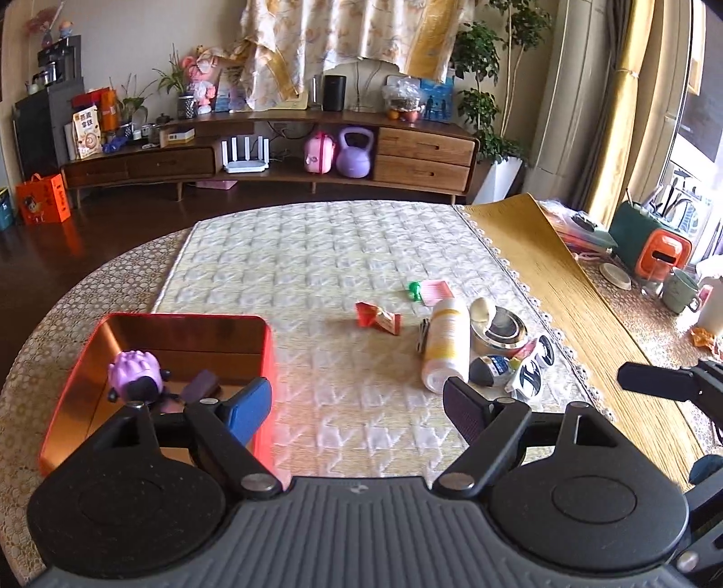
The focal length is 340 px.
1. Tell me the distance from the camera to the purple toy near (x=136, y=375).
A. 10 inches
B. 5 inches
A
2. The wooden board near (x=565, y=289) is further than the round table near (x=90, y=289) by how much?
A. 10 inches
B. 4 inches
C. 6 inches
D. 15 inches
B
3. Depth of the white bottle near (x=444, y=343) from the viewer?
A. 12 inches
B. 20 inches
A
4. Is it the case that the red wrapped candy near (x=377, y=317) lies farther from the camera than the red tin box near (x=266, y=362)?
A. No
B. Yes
B
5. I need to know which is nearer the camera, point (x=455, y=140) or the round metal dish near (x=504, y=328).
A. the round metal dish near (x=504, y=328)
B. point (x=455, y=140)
A
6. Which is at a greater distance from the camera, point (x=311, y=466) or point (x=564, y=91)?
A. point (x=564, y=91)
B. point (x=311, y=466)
A
